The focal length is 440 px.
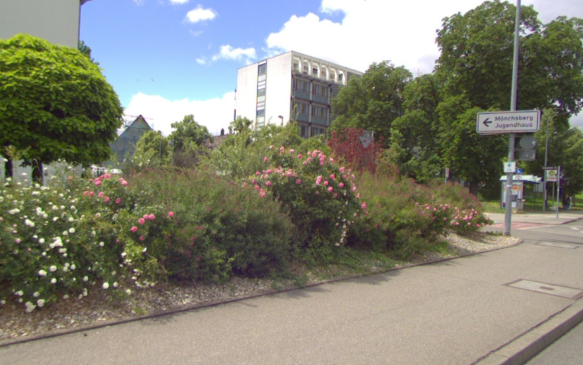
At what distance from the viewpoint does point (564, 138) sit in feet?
171

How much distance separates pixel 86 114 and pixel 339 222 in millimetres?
6545

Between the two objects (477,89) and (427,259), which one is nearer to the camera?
(427,259)

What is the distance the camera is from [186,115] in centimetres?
5782

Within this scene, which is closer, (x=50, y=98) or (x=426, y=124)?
(x=50, y=98)

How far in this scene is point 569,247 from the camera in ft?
39.9

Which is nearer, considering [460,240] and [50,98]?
[50,98]

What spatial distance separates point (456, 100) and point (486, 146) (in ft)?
15.7

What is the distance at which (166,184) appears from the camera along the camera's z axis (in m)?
6.27

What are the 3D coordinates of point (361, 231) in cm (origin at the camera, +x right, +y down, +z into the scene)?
(126, 88, 840)

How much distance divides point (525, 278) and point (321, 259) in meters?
3.39

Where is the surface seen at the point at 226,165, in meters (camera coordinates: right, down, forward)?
(-1.32, -0.34, 8.73)

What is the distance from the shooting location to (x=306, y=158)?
289 inches

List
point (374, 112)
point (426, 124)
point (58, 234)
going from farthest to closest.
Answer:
point (374, 112) → point (426, 124) → point (58, 234)

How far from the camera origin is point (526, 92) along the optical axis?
131ft

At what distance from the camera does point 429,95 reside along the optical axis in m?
44.2

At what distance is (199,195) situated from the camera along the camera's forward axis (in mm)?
6413

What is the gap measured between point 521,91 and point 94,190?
4088 centimetres

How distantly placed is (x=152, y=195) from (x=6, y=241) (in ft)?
5.81

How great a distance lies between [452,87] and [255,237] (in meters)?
40.5

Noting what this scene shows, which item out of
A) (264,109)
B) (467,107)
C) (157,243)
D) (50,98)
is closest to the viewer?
(157,243)

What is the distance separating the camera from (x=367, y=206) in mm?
8246

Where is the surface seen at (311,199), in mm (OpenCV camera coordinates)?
(321, 281, 7654)
